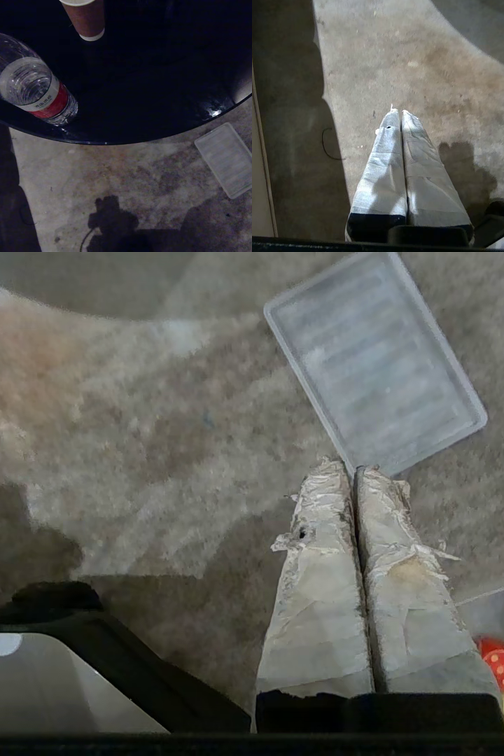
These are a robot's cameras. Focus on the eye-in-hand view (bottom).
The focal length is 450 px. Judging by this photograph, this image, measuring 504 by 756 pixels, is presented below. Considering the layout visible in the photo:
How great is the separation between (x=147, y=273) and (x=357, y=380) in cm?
31.9

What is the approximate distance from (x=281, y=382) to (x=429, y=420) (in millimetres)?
196

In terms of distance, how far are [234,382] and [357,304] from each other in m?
0.190

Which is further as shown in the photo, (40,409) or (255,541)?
(40,409)

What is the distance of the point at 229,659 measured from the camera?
0.594m

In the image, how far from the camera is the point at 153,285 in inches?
24.58

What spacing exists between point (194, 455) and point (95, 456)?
0.134m

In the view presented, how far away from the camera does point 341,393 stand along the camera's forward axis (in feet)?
1.878

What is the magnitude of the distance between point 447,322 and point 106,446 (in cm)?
47.5

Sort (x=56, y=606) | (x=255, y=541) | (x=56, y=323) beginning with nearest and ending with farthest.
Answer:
(x=56, y=606) → (x=255, y=541) → (x=56, y=323)

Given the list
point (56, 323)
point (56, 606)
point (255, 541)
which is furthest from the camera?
point (56, 323)

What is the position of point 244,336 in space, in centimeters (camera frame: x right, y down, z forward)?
(-0.8, -22.0, 59.9)

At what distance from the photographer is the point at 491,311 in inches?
21.29

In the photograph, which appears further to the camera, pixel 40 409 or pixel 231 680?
pixel 40 409

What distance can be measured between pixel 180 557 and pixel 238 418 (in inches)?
7.73

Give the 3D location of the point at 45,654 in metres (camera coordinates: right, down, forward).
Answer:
(-0.156, 0.114, 0.364)

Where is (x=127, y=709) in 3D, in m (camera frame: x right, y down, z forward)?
(-0.094, 0.156, 0.357)

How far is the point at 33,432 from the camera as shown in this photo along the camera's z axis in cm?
65.0

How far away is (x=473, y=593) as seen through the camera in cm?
50.5

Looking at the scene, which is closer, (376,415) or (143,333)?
(376,415)

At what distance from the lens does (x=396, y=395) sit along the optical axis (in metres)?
0.559

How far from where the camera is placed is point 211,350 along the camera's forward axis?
60.7 centimetres

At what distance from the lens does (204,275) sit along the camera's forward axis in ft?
2.007
